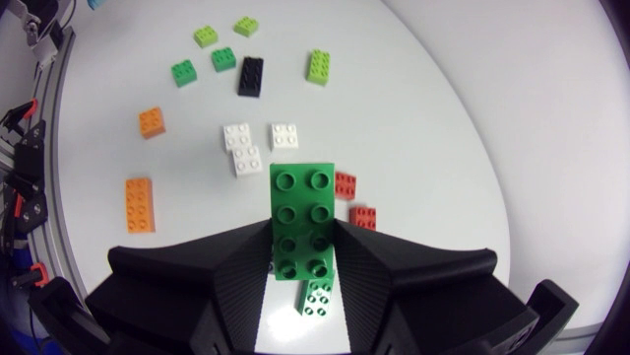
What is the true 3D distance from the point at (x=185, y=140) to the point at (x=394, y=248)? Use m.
around 0.277 m
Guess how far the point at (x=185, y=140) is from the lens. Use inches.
around 10.2 in
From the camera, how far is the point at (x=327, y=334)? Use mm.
around 233 mm
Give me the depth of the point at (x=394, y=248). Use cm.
around 5.4 cm
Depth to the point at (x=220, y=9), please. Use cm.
around 34.5 cm
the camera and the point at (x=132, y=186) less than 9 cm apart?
no
